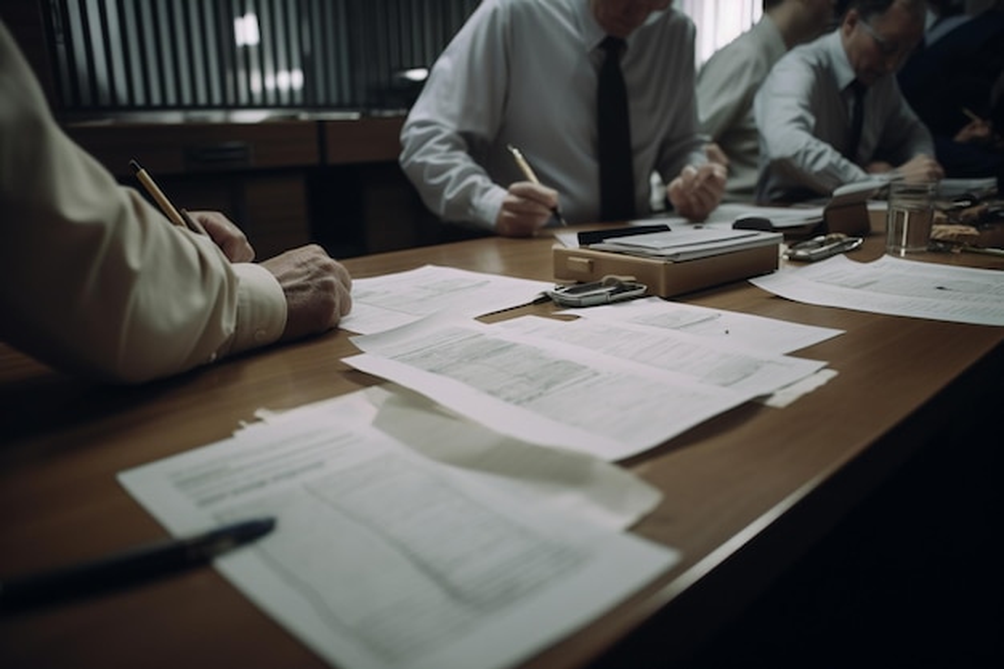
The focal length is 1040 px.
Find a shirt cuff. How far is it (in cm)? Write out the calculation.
Position in the image: (257, 308)
Endpoints: (257, 347), (259, 265)
Size in pixels = √((259 − 257)² + (347 − 265)²) = 82 px
Actual size ≈ 6.6 cm
Distance = focal length × actual size ÷ size in pixels = 1040 × 6.6 ÷ 82 = 83.7 cm
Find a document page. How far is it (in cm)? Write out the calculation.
Position in the image: (544, 387)
Endpoints: (355, 342), (746, 400)
Size in pixels = √((746 − 355)² + (400 − 342)²) = 395 px
Actual size ≈ 27.8 cm
Distance = focal length × actual size ÷ size in pixels = 1040 × 27.8 ÷ 395 = 73.2 cm
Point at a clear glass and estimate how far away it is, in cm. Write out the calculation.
Position in the image: (910, 217)
Endpoints: (902, 255), (916, 183)
Size in pixels = √((916 − 902)² + (255 − 183)²) = 73 px
Actual size ≈ 8.7 cm
Distance = focal length × actual size ÷ size in pixels = 1040 × 8.7 ÷ 73 = 123.9 cm
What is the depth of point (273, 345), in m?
0.86
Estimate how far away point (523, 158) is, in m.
1.75
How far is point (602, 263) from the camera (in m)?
1.03
